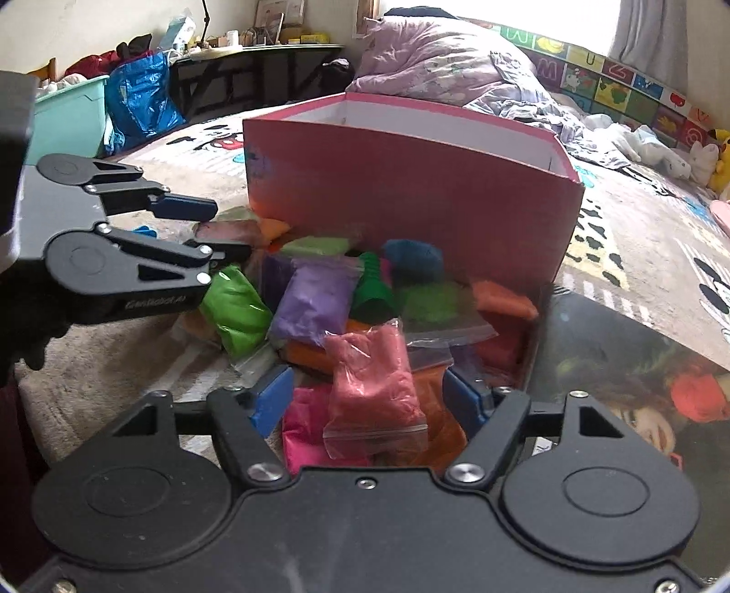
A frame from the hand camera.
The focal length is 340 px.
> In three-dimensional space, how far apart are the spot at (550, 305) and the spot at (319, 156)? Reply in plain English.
They're about 20 cm apart.
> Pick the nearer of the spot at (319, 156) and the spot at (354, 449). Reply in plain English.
That's the spot at (354, 449).
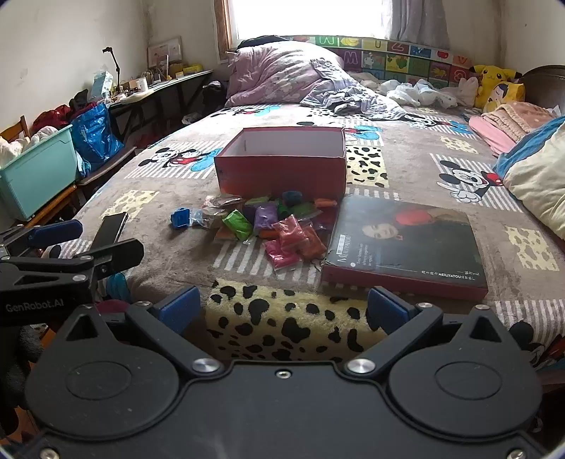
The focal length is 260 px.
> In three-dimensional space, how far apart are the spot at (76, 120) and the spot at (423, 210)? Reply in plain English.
They're about 151 cm apart.
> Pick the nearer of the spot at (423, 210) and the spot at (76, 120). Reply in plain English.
That's the spot at (423, 210).
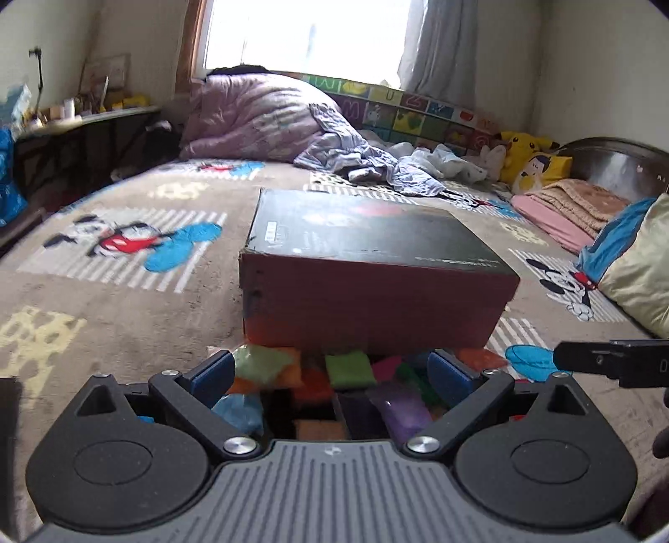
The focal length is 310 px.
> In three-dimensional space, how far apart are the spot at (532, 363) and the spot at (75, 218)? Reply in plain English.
They're about 85 cm apart.
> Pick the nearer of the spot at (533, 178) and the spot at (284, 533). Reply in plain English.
That's the spot at (284, 533).
